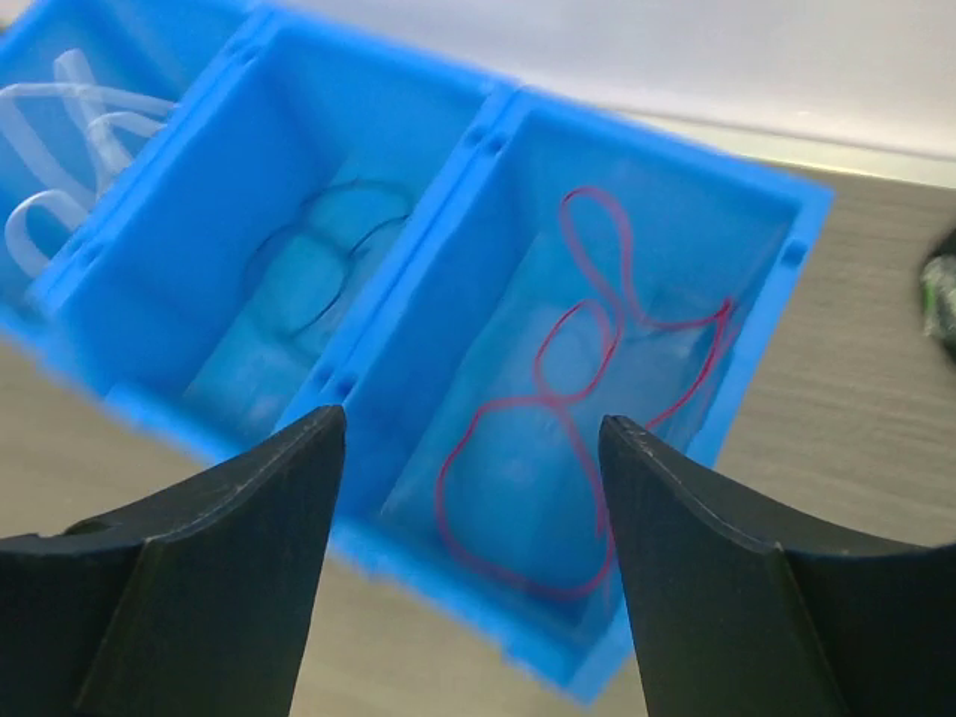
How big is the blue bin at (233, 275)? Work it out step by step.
Real span ≈ 24.6 cm
Opposite edges: (119, 414), (409, 52)
Span in pixels = √((409 - 119)² + (414 - 52)²) = 464 px
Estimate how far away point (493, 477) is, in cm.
33.1
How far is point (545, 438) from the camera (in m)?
0.34
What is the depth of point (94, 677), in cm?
6.0
